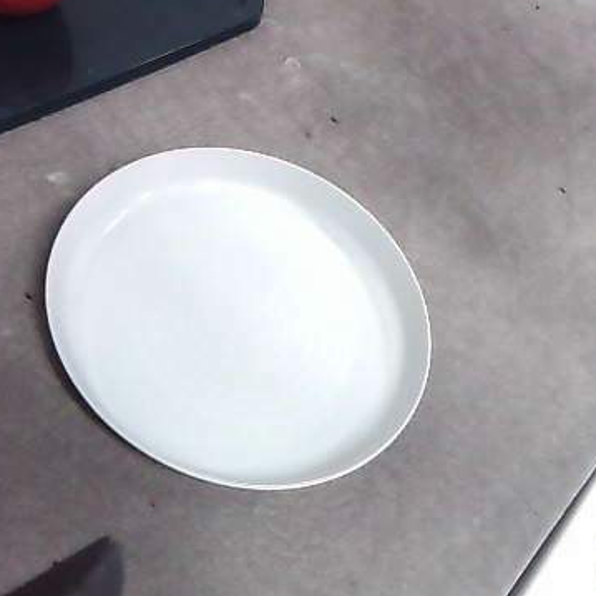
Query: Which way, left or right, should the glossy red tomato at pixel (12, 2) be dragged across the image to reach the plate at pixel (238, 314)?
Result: right
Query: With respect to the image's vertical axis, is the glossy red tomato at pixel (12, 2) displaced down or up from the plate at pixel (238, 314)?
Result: up
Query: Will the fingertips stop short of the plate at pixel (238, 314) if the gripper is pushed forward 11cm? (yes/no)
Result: Yes.
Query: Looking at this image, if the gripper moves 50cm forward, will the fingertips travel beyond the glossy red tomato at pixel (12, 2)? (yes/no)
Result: Yes.
